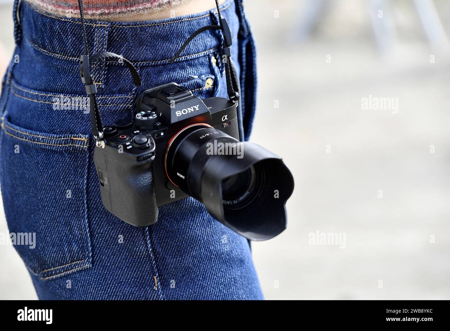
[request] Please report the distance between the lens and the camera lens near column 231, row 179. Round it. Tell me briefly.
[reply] Looks like 72 cm.
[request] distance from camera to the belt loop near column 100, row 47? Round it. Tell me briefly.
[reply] About 69 cm.
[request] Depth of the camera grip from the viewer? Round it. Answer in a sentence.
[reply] The depth is 69 cm.
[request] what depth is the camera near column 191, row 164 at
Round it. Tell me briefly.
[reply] Approximately 69 cm.
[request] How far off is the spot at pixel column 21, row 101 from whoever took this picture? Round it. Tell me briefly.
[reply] Roughly 74 cm.
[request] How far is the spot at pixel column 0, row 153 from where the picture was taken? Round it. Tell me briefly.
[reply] 79 cm or so.
